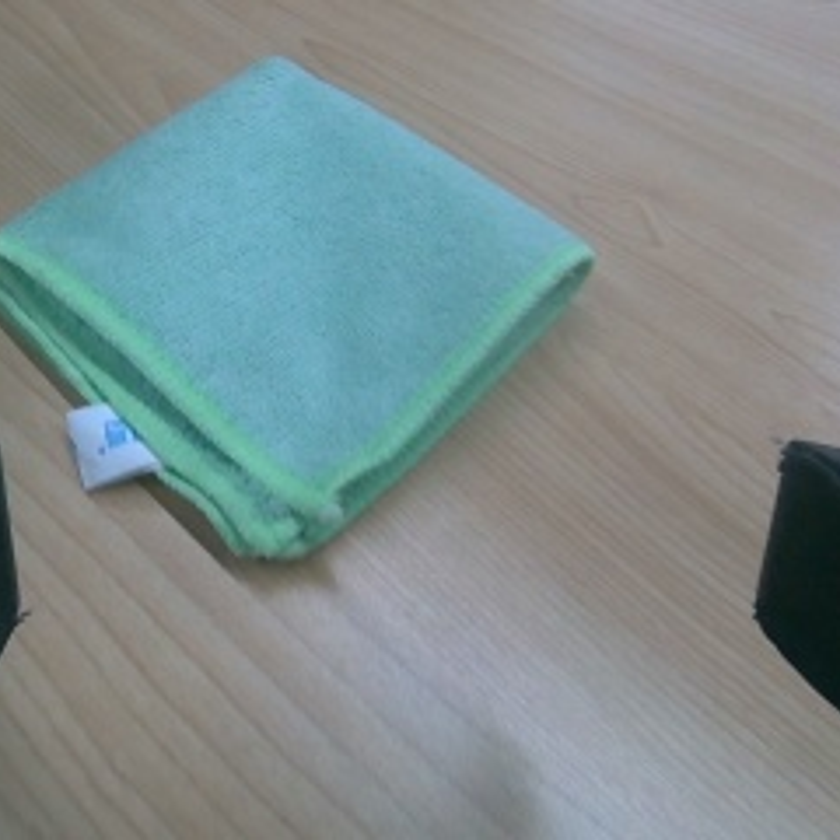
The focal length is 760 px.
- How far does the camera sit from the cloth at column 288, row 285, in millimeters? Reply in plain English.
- The depth of the cloth at column 288, row 285 is 195 mm.
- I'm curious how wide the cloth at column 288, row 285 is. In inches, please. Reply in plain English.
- The width across the cloth at column 288, row 285 works out to 5.1 in.
